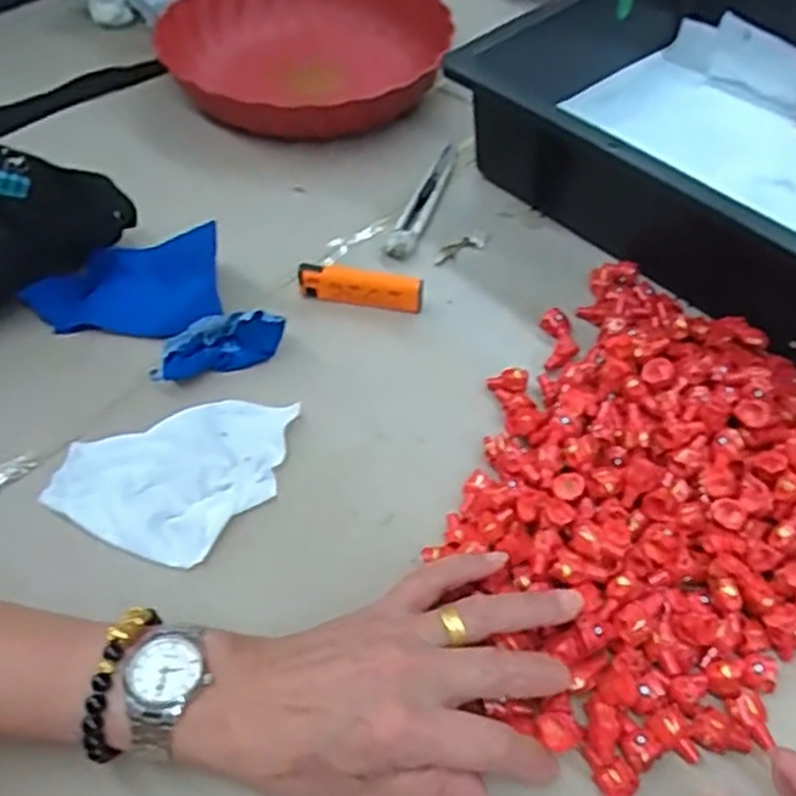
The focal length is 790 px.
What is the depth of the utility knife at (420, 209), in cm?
58.8
